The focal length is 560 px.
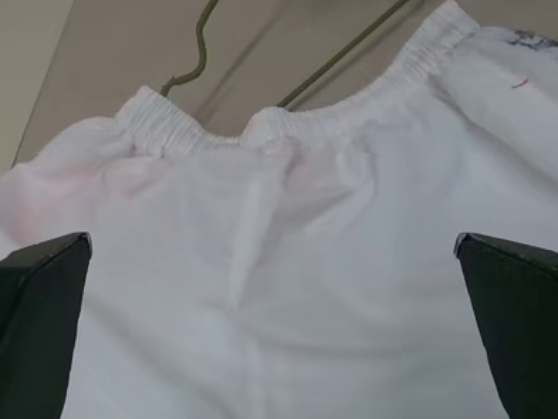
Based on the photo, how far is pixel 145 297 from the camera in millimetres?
264

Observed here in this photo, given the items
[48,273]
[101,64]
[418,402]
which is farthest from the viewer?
[101,64]

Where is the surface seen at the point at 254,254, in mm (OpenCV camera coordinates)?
(-12, 21, 267)

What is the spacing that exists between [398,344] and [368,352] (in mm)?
13

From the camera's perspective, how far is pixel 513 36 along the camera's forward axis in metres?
0.291

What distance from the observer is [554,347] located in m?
0.081

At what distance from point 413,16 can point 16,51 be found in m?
0.315

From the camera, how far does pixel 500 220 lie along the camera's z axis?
260mm

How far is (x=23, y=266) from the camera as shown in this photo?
0.077m

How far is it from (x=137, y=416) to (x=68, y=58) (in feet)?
1.006

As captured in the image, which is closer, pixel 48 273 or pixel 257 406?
pixel 48 273

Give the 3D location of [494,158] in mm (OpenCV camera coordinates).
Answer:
(100, -24, 277)

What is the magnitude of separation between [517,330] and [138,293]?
0.674ft

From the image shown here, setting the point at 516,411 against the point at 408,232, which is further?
the point at 408,232

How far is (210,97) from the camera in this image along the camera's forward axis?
366mm

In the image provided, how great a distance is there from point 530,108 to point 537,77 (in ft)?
0.049

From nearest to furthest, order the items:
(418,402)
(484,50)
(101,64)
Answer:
(418,402) → (484,50) → (101,64)

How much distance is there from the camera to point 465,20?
308mm

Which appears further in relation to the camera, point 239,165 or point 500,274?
point 239,165

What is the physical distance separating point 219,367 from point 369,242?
0.089 metres

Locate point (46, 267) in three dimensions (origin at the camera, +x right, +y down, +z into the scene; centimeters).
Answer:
(-3.4, 0.9, 8.0)

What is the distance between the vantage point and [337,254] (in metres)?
0.263

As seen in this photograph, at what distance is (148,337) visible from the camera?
251 millimetres
